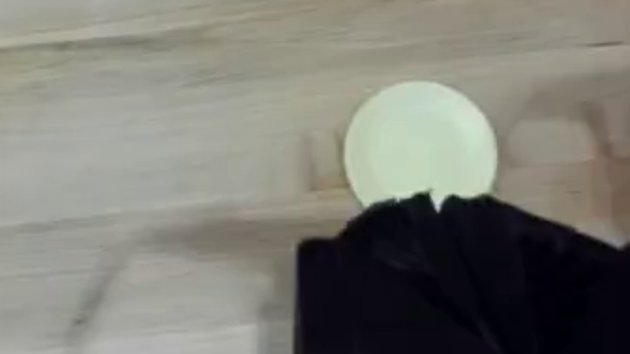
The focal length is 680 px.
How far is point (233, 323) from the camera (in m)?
0.498
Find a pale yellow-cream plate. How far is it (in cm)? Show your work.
Location: (422, 147)
Edge pixels: (345, 144), (495, 144)
Size in the image = 495 − 345 = 150 px
Physical size ≈ 11.4 cm
Depth = focal length × physical size / size in the image = 680 × 11.4 / 150 = 51.7 cm
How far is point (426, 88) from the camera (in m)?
0.527
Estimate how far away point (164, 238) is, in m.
0.507
